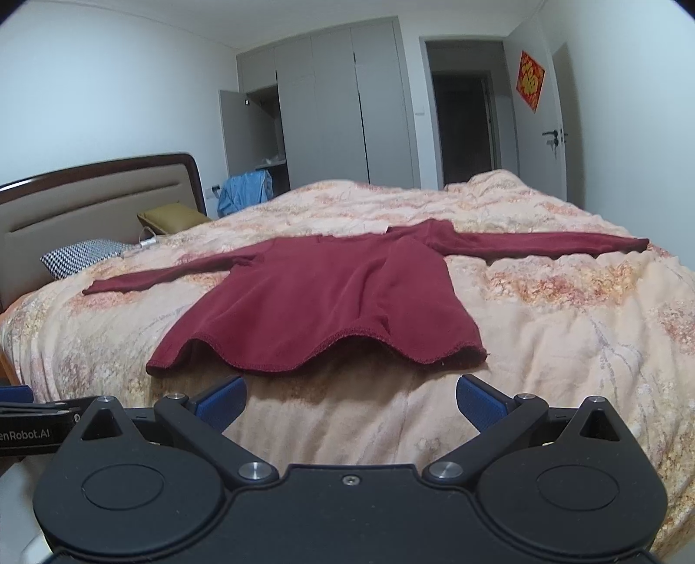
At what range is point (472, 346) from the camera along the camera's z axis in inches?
9.97

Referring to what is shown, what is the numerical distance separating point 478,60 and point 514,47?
3.798 feet

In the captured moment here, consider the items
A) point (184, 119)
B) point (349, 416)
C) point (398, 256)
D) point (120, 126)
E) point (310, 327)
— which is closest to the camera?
point (349, 416)

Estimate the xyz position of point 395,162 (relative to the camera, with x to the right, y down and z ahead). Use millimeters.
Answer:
(421, -1281, 2883)

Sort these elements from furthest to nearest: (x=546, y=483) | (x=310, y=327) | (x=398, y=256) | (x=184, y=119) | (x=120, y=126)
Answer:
(x=184, y=119)
(x=120, y=126)
(x=398, y=256)
(x=310, y=327)
(x=546, y=483)

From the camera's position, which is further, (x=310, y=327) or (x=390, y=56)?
(x=390, y=56)

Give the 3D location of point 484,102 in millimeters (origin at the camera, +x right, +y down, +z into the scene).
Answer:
(1830, -2696, 3608)

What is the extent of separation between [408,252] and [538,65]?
99.72 inches

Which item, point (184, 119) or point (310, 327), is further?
point (184, 119)

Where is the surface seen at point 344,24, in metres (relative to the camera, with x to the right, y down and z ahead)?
(-0.074, -2.762, 2.404)

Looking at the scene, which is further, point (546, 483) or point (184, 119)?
point (184, 119)

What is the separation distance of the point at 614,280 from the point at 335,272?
416 mm

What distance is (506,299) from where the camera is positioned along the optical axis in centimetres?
34.7

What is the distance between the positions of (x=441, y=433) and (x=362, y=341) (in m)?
0.115

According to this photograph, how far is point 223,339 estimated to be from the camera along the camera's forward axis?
0.933 ft

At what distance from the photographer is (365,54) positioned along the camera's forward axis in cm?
250.7

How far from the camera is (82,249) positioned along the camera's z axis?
3.460ft

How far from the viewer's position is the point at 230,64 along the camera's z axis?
8.782ft

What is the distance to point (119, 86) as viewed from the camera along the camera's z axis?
1.493 metres

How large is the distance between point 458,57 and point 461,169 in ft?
5.242

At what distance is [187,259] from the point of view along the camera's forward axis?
2.580 ft

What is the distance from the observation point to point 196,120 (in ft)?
7.767

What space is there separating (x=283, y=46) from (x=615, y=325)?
3.715 metres
